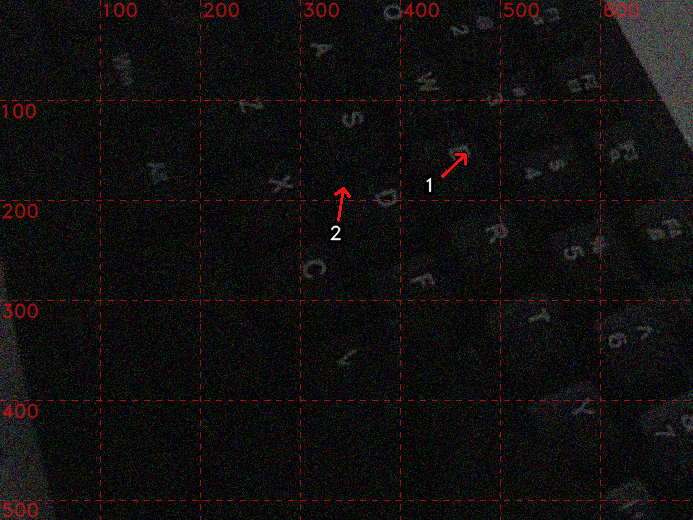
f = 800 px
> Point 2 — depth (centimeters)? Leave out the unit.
16.0
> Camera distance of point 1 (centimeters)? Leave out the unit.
16.6
